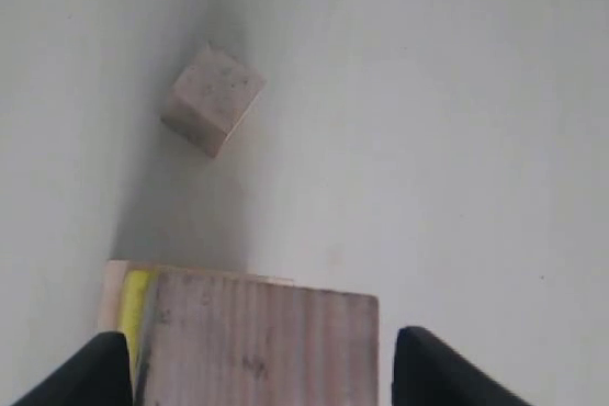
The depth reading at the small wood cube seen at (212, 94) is 0.29 m.
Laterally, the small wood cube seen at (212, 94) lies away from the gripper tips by 0.02 m left.
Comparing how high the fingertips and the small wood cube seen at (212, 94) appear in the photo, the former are lower.
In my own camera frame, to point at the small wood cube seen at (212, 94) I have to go up.
